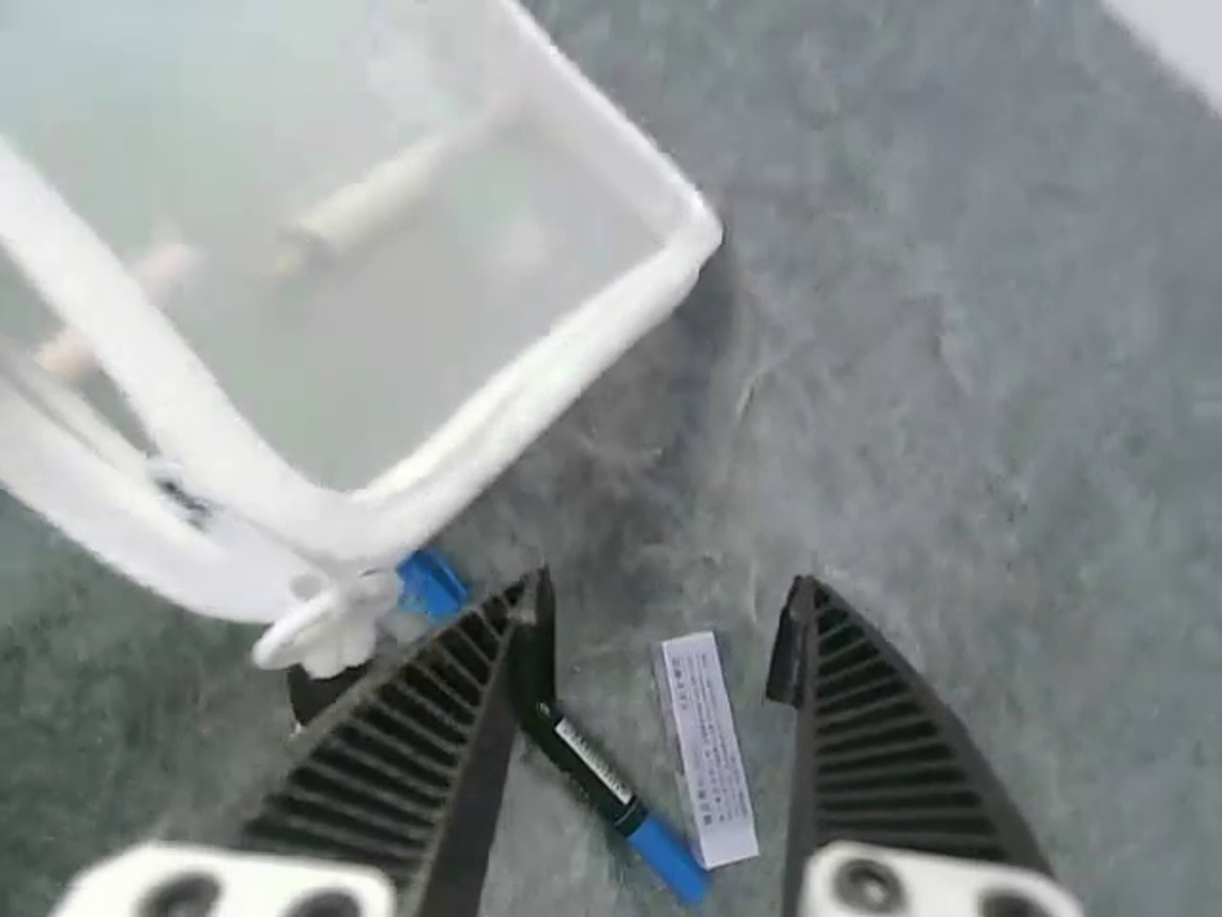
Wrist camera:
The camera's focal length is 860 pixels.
the small white printed strip near column 703, row 747 width estimate:
19 mm
measured depth of the small white printed strip near column 703, row 747:
248 mm
